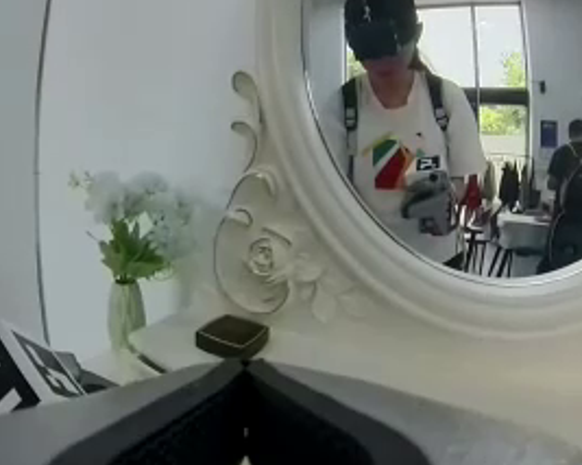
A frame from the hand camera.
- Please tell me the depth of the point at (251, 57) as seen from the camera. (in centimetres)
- Close to 39.1 centimetres.
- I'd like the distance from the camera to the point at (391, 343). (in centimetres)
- About 36.2 centimetres.
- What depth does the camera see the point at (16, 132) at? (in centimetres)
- Approximately 63.4 centimetres.
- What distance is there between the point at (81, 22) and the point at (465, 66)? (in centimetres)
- Roughly 76.2 centimetres in a straight line.
